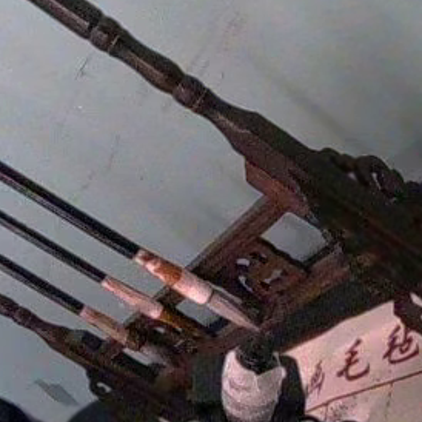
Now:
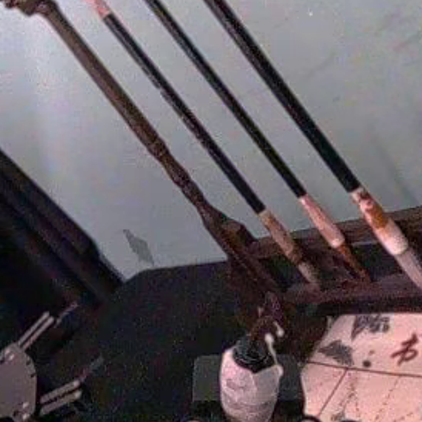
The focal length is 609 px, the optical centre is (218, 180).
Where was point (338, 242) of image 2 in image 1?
[157, 312]
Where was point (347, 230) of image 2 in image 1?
[161, 297]
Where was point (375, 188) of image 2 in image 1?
hidden
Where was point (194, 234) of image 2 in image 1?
hidden
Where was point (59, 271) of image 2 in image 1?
out of view
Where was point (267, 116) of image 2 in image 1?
[95, 215]
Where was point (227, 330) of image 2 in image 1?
out of view
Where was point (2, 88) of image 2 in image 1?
out of view
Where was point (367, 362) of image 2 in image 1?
out of view
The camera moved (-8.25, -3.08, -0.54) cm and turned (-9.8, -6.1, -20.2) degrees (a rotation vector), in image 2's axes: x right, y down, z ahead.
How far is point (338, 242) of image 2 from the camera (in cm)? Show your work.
Match in image 1: (157, 312)
Lens distortion: small
Without the rotation = (157, 312) rotated by (9.8, 6.1, 20.2) degrees = (199, 190)
Disparity in x = 199 - 338 = -139 px
Pixels from centre = 199 - 218 = -19 px
Depth = (focal length · move right - pixels from centre · move ahead) / disparity = (609 · (-8.25) - (-19) · (-0.54)) / (-139) = (-5024.25 - 10.26) / (-139) = -5034.51 / (-139) = 36.2 cm
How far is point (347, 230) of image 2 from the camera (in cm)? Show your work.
Match in image 1: (161, 297)
Lens distortion: small
Without the rotation = (161, 297) rotated by (9.8, 6.1, 20.2) degrees = (207, 178)
Disparity in x = 207 - 347 = -140 px
Pixels from centre = 207 - 218 = -11 px
Depth = (focal length · move right - pixels from centre · move ahead) / disparity = (609 · (-8.25) - (-11) · (-0.54)) / (-140) = (-5024.25 - 5.94) / (-140) = -5030.19 / (-140) = 35.9 cm
